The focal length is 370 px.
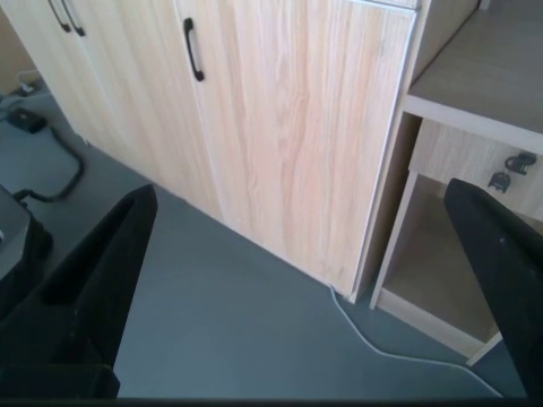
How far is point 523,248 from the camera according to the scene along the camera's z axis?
96mm

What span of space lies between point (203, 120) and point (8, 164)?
1081 mm

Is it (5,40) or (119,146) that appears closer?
(119,146)

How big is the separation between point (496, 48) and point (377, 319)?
27.81 inches

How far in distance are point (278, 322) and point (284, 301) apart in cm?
6.3

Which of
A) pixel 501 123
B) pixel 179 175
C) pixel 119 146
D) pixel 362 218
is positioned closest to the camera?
pixel 501 123

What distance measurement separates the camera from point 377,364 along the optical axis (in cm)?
93.8

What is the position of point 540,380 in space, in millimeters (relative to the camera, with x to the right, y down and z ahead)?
(62, 41, 86)

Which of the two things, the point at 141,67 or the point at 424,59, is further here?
the point at 141,67

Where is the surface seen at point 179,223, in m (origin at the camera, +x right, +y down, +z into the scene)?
(-0.305, 0.067, 1.230)

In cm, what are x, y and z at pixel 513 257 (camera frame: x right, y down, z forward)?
(6.1, 1.4, 9.4)

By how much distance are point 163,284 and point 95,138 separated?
0.59 metres

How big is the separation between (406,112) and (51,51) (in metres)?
1.03

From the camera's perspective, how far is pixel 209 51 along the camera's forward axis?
2.281 feet

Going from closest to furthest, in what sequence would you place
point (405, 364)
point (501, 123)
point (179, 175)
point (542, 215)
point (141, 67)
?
point (501, 123)
point (542, 215)
point (141, 67)
point (405, 364)
point (179, 175)

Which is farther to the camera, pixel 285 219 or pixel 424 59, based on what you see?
pixel 285 219

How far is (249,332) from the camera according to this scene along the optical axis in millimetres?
995

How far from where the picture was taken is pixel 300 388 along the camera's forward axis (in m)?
0.91

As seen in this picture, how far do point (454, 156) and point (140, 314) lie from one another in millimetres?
899

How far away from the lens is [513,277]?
0.09 m

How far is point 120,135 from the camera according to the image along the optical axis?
1.17 meters

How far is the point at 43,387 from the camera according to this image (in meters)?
0.06

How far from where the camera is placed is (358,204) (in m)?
0.74
